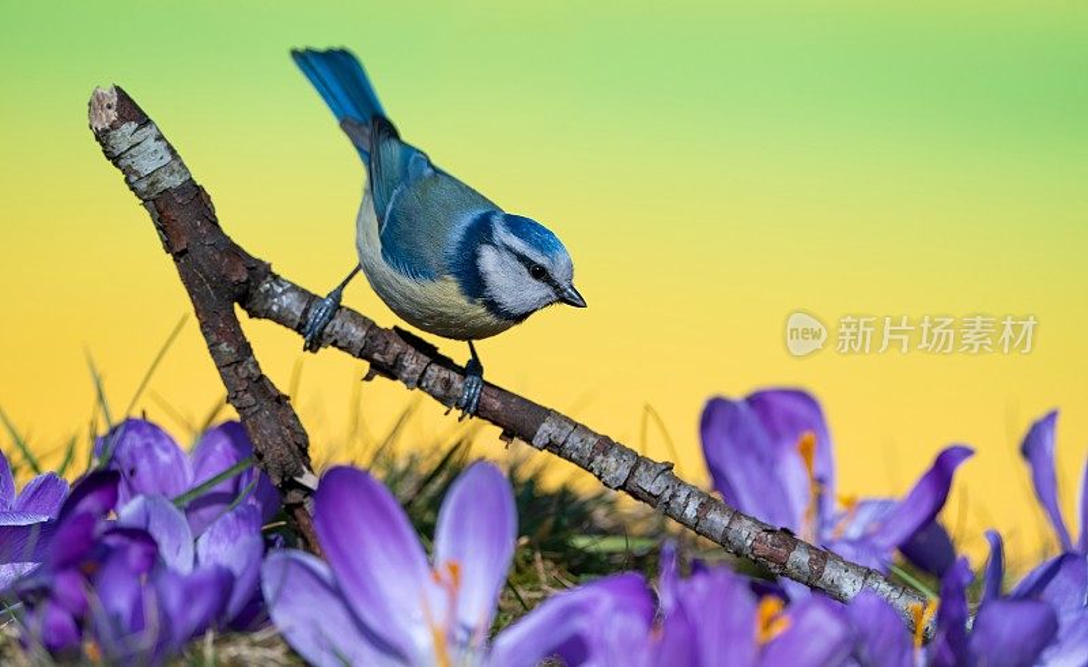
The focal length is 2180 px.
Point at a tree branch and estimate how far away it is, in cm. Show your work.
Location: (411, 366)
Edge pixels: (91, 128), (928, 632)
Span in the image = sqrt((928 - 91)^2 + (632 - 128)^2) = 977 px
Real span: about 25.5 cm
Depth = focal length * real span / span in the image = 2180 * 25.5 / 977 = 56.9 cm
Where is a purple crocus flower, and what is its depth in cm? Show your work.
Location: (801, 482)
Edge pixels: (701, 425), (954, 553)
Span in the image = sqrt((954 - 701)^2 + (553 - 425)^2) = 284 px
Real span: about 7.8 cm
Depth = focal length * real span / span in the image = 2180 * 7.8 / 284 = 59.9 cm
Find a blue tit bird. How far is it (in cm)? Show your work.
Location: (433, 234)
Edge pixels: (291, 52), (506, 327)
Span in the image = sqrt((506 - 291)^2 + (327 - 52)^2) = 349 px
Real span: about 10.3 cm
Depth = focal length * real span / span in the image = 2180 * 10.3 / 349 = 64.3 cm
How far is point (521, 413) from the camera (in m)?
0.582
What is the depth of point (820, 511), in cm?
62.0
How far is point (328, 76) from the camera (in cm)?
77.7
